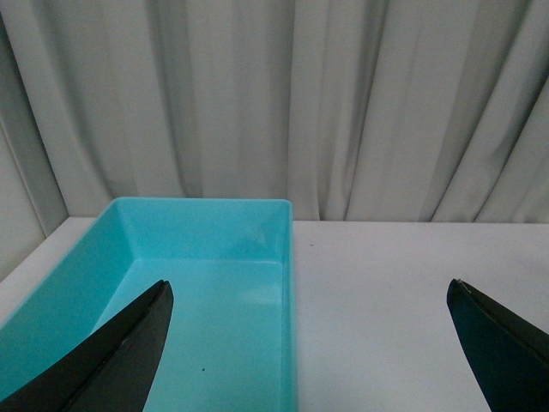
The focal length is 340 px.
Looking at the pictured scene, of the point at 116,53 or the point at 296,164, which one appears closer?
the point at 116,53

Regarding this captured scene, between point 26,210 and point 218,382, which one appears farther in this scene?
point 26,210

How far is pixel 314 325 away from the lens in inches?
16.07

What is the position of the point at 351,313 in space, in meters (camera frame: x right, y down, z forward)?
(0.096, 0.128, 0.426)

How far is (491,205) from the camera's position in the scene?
1.895ft

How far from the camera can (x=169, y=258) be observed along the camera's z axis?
505 millimetres

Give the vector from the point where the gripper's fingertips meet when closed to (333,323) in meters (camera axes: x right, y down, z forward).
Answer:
(0.062, 0.114, 0.311)

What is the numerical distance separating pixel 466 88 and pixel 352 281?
1.021ft

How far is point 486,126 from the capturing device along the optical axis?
0.49m

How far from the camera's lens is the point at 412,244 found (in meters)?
0.55

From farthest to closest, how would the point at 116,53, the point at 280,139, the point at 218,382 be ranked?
1. the point at 280,139
2. the point at 116,53
3. the point at 218,382

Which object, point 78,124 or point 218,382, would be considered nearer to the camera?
point 218,382

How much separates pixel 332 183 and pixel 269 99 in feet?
0.55

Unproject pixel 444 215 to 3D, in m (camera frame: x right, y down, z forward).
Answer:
(0.298, 0.009, 0.596)

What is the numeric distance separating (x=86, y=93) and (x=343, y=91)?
1.187 ft

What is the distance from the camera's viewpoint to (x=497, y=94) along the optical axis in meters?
0.46

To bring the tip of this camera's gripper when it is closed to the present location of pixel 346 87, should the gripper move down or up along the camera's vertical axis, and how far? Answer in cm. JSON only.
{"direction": "up", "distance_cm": 19.1}

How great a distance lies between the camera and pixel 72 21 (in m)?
0.43

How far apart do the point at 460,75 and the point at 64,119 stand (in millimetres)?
551

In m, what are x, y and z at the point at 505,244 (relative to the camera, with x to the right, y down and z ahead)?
(0.377, 0.054, 0.552)

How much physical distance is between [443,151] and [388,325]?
0.29 m

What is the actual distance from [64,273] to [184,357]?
6.13 inches

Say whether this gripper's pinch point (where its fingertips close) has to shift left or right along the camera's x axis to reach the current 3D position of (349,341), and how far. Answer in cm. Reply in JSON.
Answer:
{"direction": "right", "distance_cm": 7.7}

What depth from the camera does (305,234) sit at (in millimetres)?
569

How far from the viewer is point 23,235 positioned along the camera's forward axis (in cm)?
51.3

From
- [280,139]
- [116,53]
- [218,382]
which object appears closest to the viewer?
[218,382]

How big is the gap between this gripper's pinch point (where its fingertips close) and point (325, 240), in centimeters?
46.0
